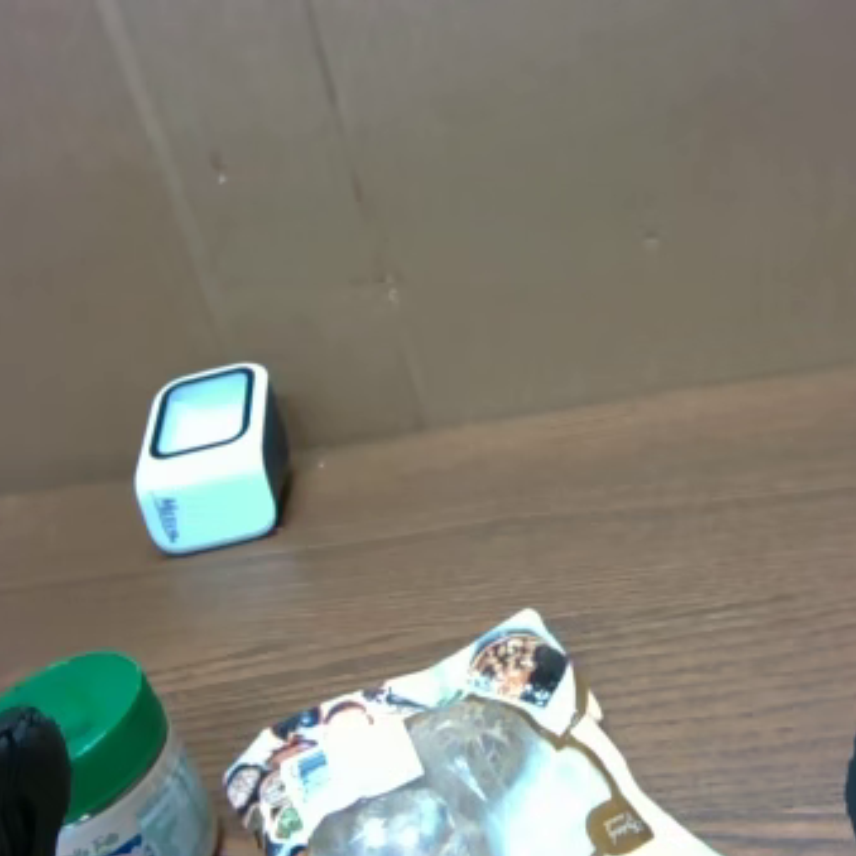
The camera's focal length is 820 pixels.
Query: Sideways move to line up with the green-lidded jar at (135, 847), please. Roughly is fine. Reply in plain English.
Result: The side offset from the fingertips to the green-lidded jar at (135, 847) works out to 5 in to the left.
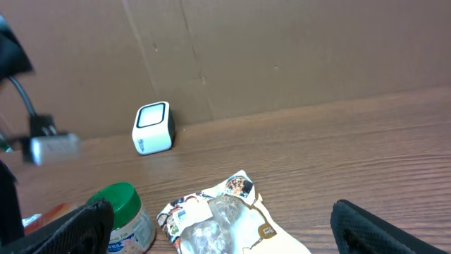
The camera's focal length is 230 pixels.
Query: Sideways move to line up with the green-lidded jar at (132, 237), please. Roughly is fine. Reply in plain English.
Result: The side offset from the fingertips to the green-lidded jar at (132, 237) works out to 5 in to the left.
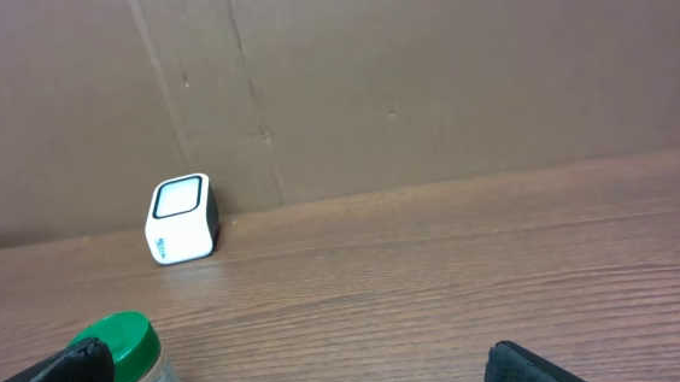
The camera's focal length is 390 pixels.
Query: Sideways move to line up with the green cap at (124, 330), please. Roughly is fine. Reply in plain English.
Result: The side offset from the fingertips to the green cap at (124, 330) works out to 5 in to the left.
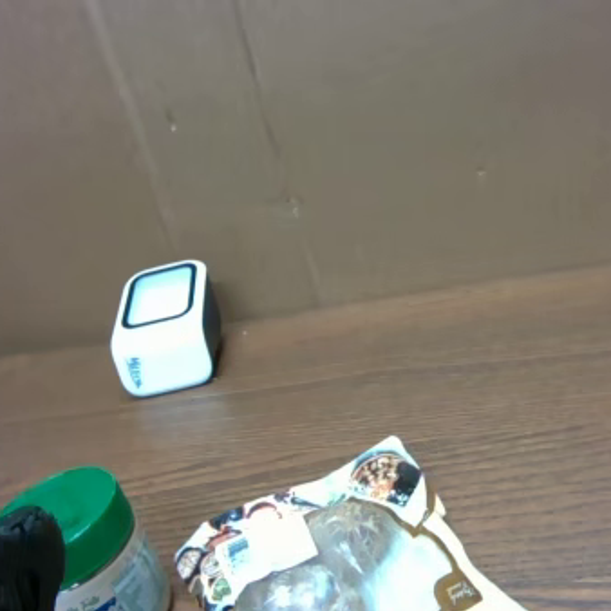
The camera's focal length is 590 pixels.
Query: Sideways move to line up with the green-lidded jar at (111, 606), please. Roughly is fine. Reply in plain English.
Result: The side offset from the fingertips to the green-lidded jar at (111, 606) works out to 5 in to the left.
